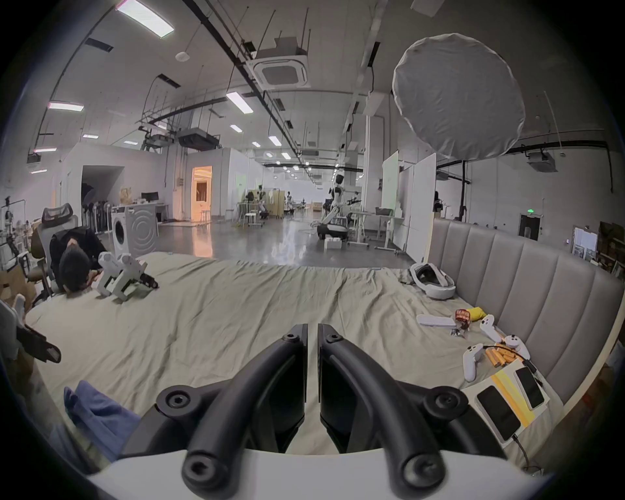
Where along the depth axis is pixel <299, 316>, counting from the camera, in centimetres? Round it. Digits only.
57
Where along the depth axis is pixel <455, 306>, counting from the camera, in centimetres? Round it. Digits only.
62
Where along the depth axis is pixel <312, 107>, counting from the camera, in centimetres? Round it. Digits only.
545
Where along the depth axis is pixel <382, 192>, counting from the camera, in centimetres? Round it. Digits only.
422
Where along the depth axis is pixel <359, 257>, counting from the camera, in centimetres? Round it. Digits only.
315
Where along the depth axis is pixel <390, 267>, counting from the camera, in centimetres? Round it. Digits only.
271
